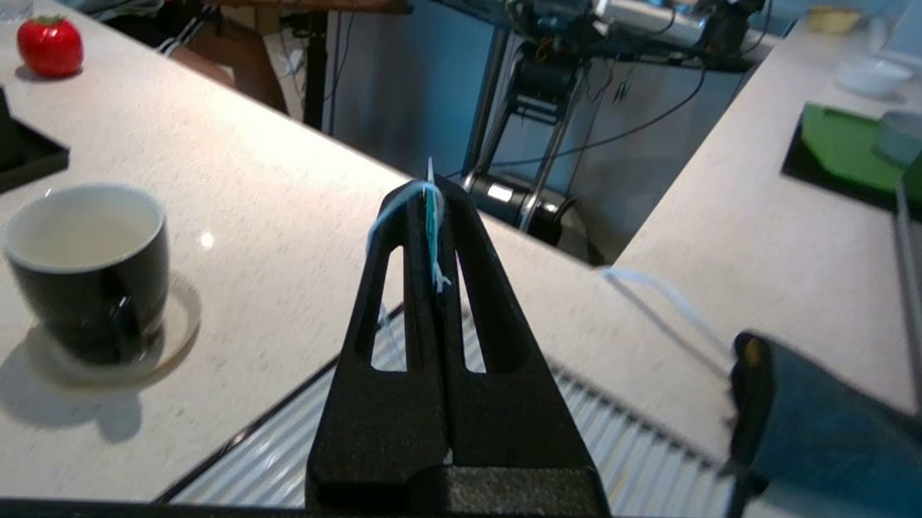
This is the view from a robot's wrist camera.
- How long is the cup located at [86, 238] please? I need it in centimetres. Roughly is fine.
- Roughly 12 centimeters
